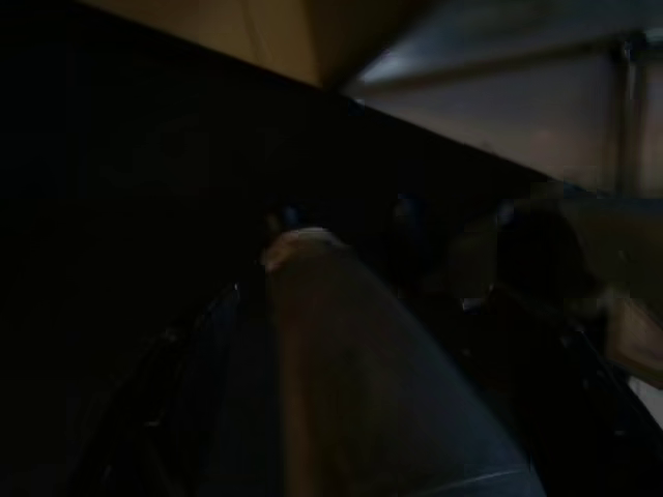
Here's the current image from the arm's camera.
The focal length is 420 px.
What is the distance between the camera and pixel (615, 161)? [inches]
Approximately 30.5 in.
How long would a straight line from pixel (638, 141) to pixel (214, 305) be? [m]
Approximately 0.861 m.
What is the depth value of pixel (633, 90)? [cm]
Approximately 72.2 cm.
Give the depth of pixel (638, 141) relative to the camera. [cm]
Approximately 72.9 cm.
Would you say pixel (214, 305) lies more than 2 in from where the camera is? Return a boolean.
True
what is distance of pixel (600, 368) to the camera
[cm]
Approximately 7.6 cm.
